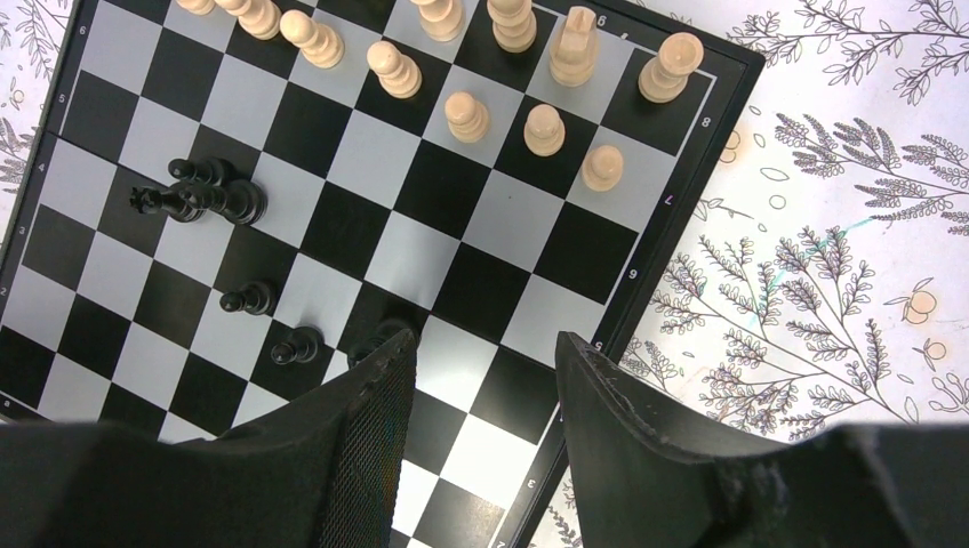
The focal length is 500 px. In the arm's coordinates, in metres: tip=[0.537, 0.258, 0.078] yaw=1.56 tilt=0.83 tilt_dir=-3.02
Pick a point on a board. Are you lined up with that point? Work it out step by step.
Board: pixel (432, 228)
Spot straight below the gripper: (505, 317)
Error right in the picture ≈ -0.030 m
Error up in the picture ≈ 0.036 m
Picture right, in the arm's axes = (cos(yaw), sin(yaw)) = (cos(1.56), sin(1.56)) = (0.011, 1.000)
Picture up, in the arm's axes = (-sin(yaw), cos(yaw)) = (-1.000, 0.011)
Move = error right · picture right + error up · picture up = -0.030 · (0.011, 1.000) + 0.036 · (-1.000, 0.011) = (-0.036, -0.030) m
Goal = tip + move = (0.537, 0.258) + (-0.036, -0.030) = (0.501, 0.228) m
Length of the move = √((-0.036)² + (-0.030)²) = 0.047 m
Lined up (within 0.02 m)? 0.047 ≥ 0.02, so no
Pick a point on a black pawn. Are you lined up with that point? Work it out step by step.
Black pawn: pixel (301, 345)
Spot straight below the gripper: (505, 317)
Error right in the picture ≈ -0.085 m
Error up in the picture ≈ -0.012 m
Picture right, in the arm's axes = (cos(yaw), sin(yaw)) = (cos(1.56), sin(1.56)) = (0.011, 1.000)
Picture up, in the arm's axes = (-sin(yaw), cos(yaw)) = (-1.000, 0.011)
Move = error right · picture right + error up · picture up = -0.085 · (0.011, 1.000) + (-0.012) · (-1.000, 0.011) = (0.011, -0.085) m
Goal = tip + move = (0.537, 0.258) + (0.011, -0.085) = (0.548, 0.173) m
Length of the move = √(0.011² + (-0.085)²) = 0.086 m
Lined up (within 0.02 m)? 0.086 ≥ 0.02, so no
